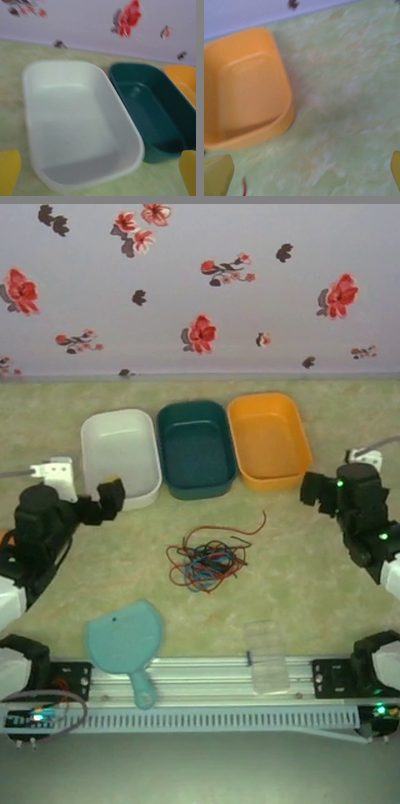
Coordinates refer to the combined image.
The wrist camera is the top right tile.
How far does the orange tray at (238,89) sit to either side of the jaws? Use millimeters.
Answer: 152 to the left
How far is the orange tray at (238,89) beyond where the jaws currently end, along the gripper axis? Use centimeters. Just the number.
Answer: 24.5
